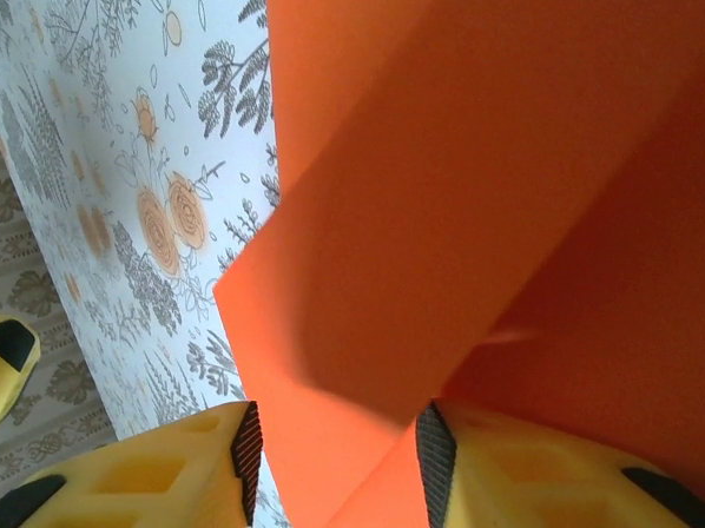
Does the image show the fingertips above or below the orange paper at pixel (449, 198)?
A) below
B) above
A
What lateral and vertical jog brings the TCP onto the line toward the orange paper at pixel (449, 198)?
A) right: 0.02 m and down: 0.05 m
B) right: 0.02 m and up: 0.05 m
B
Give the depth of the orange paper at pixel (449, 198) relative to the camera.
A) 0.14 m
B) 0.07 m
B
